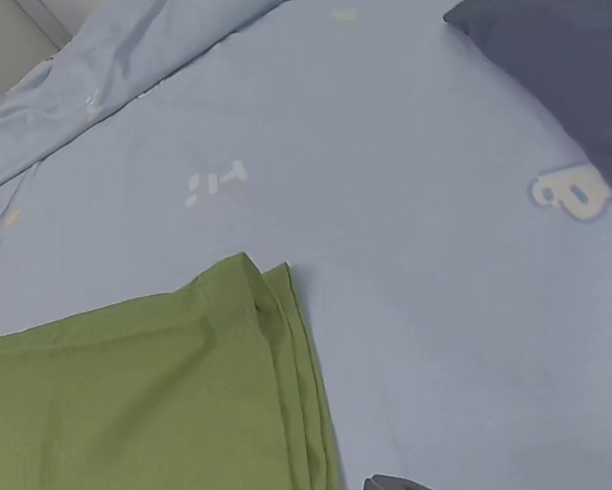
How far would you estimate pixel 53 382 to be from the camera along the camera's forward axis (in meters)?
0.200

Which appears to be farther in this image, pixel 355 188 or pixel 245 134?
pixel 245 134

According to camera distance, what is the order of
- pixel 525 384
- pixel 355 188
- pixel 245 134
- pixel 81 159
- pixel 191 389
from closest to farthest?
1. pixel 525 384
2. pixel 191 389
3. pixel 355 188
4. pixel 245 134
5. pixel 81 159

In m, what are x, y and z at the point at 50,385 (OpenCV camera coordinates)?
(-0.149, 0.085, 0.200)

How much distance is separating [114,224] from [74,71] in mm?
321

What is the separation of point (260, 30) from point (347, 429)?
423 mm

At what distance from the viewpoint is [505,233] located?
19.8cm

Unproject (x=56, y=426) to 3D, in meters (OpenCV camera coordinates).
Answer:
(-0.137, 0.105, 0.186)

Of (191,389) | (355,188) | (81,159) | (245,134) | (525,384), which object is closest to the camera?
(525,384)

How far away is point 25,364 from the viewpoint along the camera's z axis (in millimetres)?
209

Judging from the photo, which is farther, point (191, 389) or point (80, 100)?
point (80, 100)

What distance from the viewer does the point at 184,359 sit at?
0.648 feet

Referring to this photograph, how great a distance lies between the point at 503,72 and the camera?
0.864ft

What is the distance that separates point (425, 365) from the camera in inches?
6.83

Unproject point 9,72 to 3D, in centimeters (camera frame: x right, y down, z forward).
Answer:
(-90.9, -59.7, 102.2)

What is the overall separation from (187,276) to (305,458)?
0.450 feet

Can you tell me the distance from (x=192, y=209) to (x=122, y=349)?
0.120m

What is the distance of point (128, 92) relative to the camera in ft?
1.484

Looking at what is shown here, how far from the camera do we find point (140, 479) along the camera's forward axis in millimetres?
162

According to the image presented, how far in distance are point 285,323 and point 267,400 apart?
4.1 centimetres

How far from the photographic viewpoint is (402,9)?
35.6cm

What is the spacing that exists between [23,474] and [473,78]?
14.88 inches

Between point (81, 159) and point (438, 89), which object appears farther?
point (81, 159)
